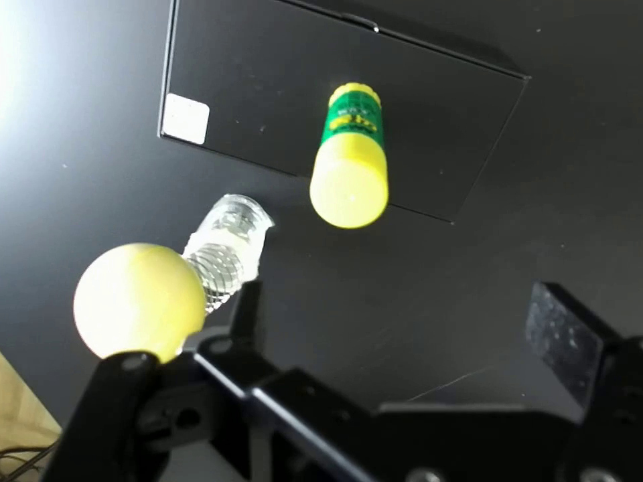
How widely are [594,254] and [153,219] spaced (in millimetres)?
379

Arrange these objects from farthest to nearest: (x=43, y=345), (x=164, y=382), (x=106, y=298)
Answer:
1. (x=43, y=345)
2. (x=106, y=298)
3. (x=164, y=382)

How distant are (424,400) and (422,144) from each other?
0.332 meters

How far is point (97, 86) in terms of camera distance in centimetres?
37.2

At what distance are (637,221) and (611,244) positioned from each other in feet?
0.083

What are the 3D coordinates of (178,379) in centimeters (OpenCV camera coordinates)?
(-3.3, 3.1, 11.1)

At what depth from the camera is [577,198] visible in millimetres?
392

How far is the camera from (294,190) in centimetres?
40.8

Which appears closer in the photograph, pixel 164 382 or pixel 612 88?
pixel 164 382

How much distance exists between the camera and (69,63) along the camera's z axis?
0.364 meters

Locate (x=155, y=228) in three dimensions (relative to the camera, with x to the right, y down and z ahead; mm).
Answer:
(-150, -11, 438)

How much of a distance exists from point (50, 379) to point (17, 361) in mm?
42

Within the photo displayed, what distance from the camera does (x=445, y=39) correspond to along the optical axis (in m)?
0.333

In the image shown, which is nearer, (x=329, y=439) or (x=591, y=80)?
(x=329, y=439)

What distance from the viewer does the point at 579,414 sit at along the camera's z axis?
1.715 feet

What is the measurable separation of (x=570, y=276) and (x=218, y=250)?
11.90 inches

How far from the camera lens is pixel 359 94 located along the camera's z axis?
10.34 inches

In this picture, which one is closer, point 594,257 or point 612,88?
point 612,88

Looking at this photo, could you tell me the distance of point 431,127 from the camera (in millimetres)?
292

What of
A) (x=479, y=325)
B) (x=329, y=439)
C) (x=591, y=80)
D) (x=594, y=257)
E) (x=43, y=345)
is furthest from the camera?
(x=43, y=345)

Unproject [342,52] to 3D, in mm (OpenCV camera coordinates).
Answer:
(11, -104, 272)

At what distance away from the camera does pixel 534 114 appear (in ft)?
1.180

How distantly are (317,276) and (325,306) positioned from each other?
0.117 feet
